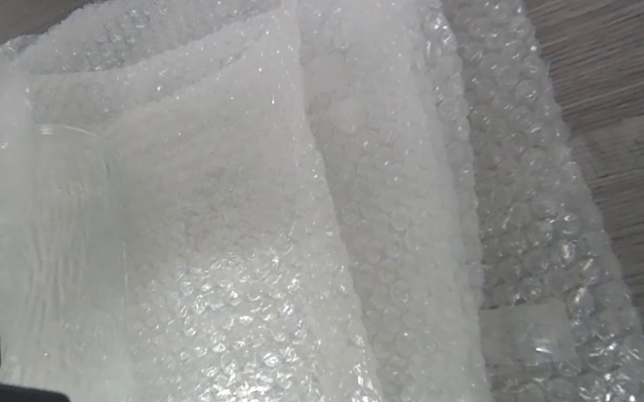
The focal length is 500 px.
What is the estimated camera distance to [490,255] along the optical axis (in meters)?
0.22

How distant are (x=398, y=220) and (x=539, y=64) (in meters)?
0.09

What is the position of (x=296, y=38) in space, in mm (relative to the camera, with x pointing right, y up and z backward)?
(-16, 83, -275)

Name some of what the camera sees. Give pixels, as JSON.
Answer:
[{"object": "clear cylinder", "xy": [73, 163]}]

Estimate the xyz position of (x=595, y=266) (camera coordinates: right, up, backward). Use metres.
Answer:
(0.101, -0.023, -0.195)

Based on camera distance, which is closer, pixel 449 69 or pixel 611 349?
pixel 611 349

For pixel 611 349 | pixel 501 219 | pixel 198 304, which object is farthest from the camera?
pixel 198 304

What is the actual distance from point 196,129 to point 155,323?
4.06 inches

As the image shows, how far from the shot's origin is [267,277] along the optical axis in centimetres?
23.9

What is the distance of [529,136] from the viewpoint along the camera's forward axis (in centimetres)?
22.3

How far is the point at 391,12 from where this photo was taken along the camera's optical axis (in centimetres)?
24.4

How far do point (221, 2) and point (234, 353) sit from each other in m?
0.21

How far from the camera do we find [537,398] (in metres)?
0.20

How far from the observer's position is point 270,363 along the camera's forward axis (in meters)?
0.23

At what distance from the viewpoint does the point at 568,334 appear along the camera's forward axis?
0.640 feet

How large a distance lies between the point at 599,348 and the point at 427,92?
11.7 cm

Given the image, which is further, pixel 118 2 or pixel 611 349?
pixel 118 2

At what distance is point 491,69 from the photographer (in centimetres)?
23.8
